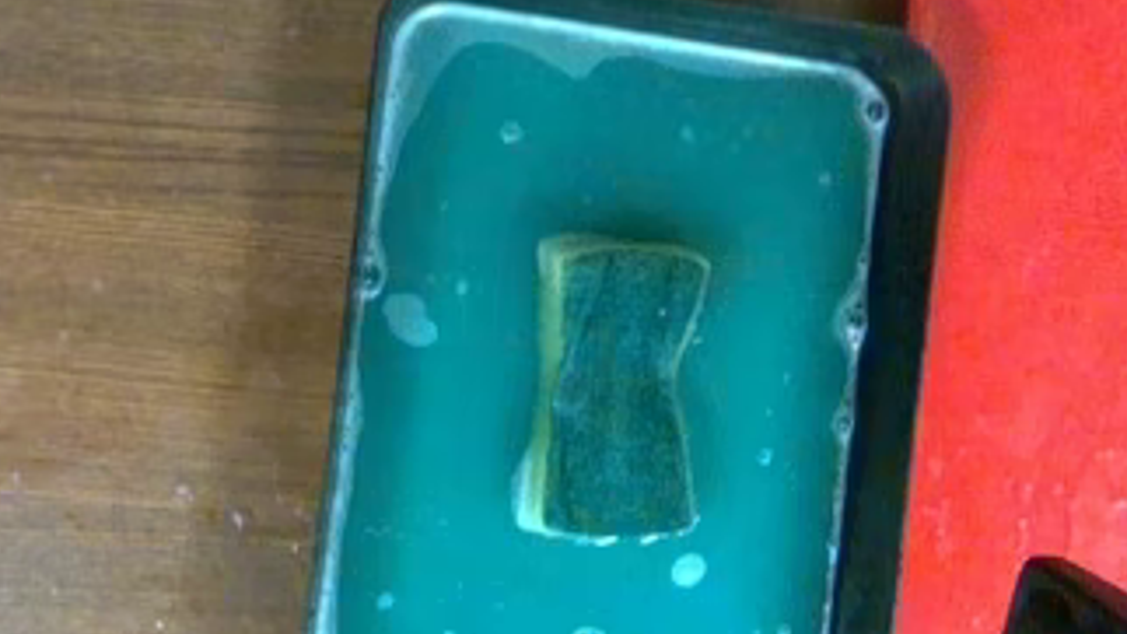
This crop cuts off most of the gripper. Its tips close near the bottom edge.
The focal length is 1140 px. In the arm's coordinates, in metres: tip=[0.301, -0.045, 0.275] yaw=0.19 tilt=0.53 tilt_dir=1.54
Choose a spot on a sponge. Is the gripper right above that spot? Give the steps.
Sponge: pixel (607, 488)
Going straight down, the gripper lands at: (339, 381)
Offset right in the picture ≈ 0.086 m
Offset up in the picture ≈ -0.033 m
Picture right, in the arm's axes = (cos(yaw), sin(yaw)) = (cos(0.19), sin(0.19)) = (0.982, 0.189)
Picture up, in the arm's axes = (-sin(yaw), cos(yaw)) = (-0.189, 0.982)
Move = offset right × picture right + offset up × picture up = 0.086 × (0.982, 0.189) + (-0.033) × (-0.189, 0.982) = (0.091, -0.016) m
New position = tip + move = (0.301, -0.045) + (0.091, -0.016) = (0.392, -0.061) m
Distance to move = √(0.091² + (-0.016)²) = 0.092 m
Lined up (within 0.02 m)? 0.092 ≥ 0.02, so no
